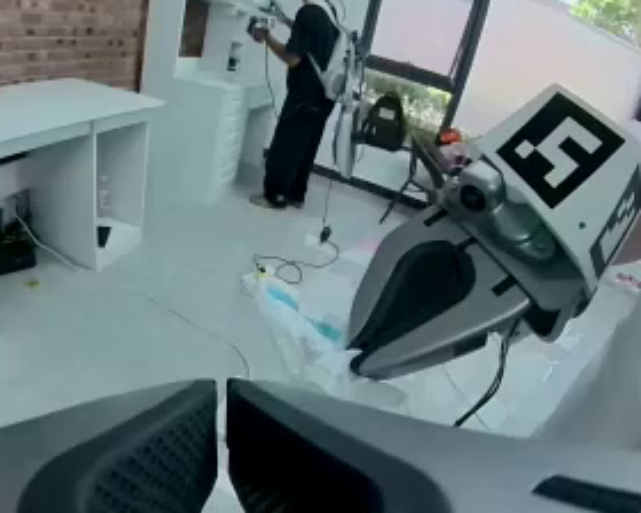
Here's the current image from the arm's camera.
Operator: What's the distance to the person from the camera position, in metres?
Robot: 2.05 m
